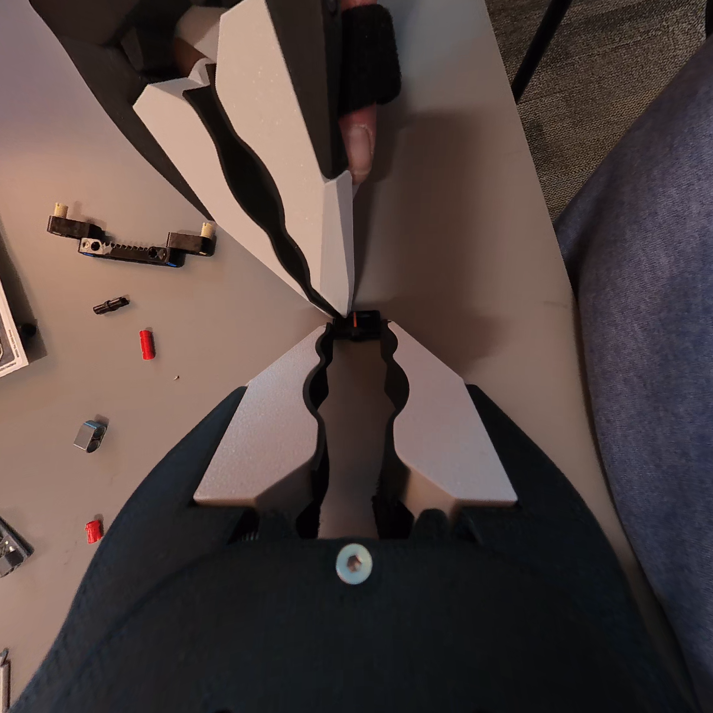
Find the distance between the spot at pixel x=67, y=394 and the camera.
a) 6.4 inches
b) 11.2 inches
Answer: a) 6.4 inches
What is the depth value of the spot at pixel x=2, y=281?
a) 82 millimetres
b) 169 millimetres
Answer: b) 169 millimetres
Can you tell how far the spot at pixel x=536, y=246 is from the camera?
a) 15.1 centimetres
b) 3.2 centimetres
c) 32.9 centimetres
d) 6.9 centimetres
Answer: a) 15.1 centimetres
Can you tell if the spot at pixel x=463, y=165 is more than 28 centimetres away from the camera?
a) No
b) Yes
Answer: a) No
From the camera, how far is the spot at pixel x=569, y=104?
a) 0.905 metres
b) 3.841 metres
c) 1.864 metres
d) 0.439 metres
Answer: a) 0.905 metres
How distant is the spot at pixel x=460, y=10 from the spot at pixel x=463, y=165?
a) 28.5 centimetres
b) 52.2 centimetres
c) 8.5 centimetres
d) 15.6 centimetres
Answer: c) 8.5 centimetres
